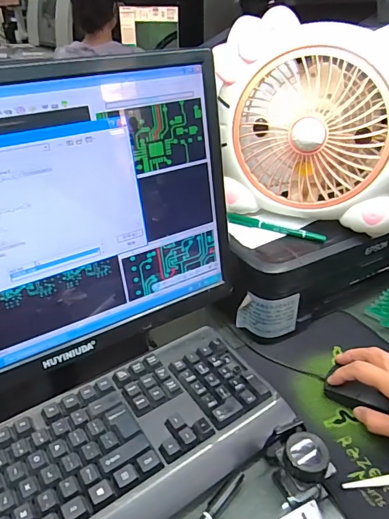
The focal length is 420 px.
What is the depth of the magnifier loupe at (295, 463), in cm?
38.3
